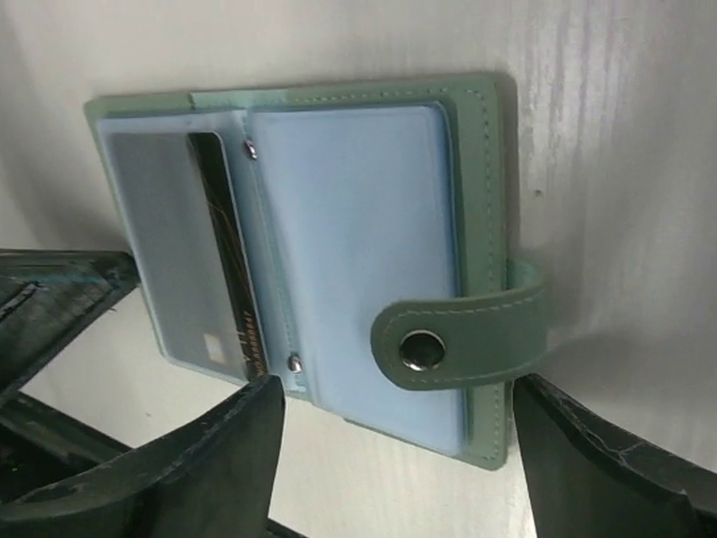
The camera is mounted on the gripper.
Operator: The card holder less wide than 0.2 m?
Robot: Yes.
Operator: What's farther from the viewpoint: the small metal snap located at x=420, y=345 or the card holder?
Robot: The card holder.
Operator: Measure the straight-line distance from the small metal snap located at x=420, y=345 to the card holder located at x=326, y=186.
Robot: 0.052 m.
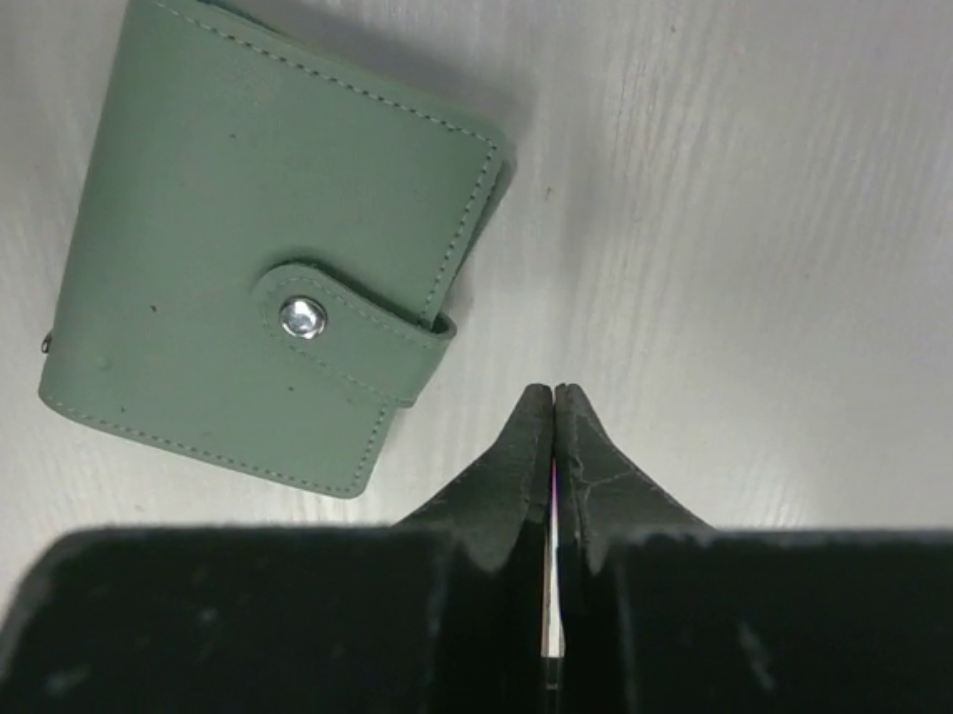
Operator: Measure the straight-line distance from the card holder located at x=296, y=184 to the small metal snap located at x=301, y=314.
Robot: 0.028 m.
